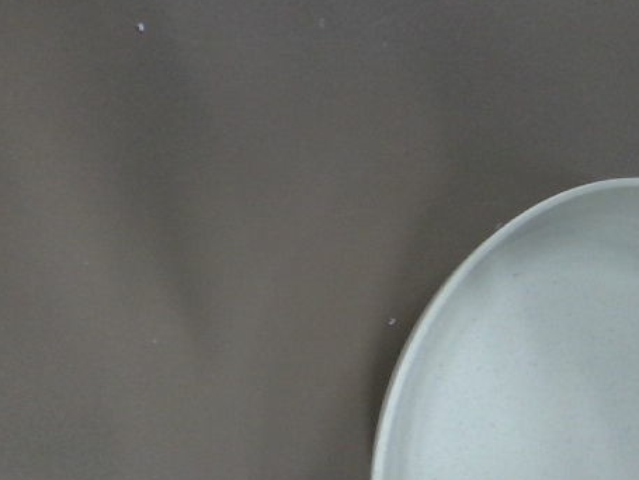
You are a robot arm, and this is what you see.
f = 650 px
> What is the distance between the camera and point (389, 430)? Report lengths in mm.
218 mm
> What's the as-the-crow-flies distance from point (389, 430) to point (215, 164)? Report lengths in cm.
10.4 cm
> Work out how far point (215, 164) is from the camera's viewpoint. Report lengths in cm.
20.6 cm
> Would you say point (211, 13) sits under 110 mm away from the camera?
no
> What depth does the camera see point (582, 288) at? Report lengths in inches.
9.5 in
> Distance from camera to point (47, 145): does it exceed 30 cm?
no
